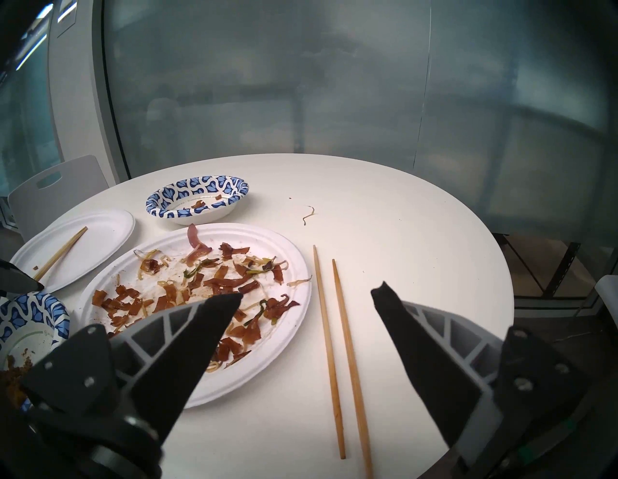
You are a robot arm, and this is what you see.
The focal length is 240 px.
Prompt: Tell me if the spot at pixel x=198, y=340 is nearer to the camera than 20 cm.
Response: Yes.

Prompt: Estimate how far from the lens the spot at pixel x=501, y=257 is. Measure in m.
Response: About 0.295 m.

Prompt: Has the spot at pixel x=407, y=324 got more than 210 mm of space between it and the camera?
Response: No.

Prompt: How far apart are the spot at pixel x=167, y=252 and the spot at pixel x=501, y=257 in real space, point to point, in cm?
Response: Close to 46.7 cm.

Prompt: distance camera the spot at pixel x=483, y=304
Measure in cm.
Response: That's 22.8 cm.

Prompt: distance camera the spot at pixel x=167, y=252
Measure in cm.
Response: The camera is 31.3 cm from the spot at pixel x=167, y=252.

